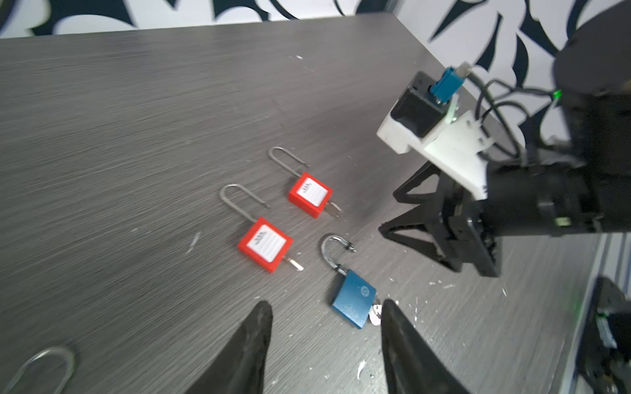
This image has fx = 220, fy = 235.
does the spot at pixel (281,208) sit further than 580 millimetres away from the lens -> No
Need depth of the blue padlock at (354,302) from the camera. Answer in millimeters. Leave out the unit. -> 241
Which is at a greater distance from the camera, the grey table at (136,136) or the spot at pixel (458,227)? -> grey table at (136,136)
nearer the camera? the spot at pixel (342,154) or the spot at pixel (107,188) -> spot at pixel (107,188)
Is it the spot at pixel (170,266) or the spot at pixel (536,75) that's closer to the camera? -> spot at pixel (170,266)
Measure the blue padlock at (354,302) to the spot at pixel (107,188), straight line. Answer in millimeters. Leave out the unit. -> 289
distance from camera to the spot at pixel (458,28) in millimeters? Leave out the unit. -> 592
